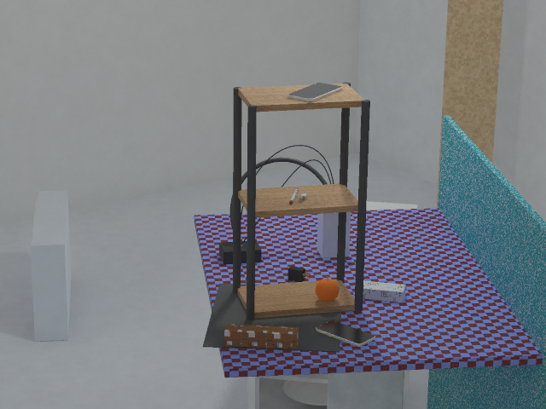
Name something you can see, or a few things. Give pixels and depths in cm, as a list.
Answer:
- box [261, 336]: 342.6 cm
- phone [315, 92]: 351.9 cm

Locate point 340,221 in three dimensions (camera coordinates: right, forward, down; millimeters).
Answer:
(185, 3764, 48)

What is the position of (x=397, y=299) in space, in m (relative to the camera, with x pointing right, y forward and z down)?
(0.335, 3.725, 0.257)

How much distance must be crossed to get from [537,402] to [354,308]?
537mm

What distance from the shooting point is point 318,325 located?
356.7cm

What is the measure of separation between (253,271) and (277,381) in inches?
61.24

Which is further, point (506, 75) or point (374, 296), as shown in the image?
point (506, 75)

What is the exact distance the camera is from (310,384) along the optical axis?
16.412 feet

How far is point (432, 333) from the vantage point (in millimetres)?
3537

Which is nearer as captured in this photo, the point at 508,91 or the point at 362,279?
the point at 362,279

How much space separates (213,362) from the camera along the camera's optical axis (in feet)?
17.084

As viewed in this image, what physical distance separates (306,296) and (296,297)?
30 millimetres

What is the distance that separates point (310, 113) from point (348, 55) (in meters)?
0.388

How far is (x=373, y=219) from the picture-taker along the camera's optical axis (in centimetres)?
435.5

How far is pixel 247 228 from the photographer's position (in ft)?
11.536

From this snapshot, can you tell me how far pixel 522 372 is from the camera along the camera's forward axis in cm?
359.9

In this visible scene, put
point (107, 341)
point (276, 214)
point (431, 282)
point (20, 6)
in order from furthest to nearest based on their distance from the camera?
1. point (20, 6)
2. point (107, 341)
3. point (431, 282)
4. point (276, 214)

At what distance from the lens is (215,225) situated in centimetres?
428.4
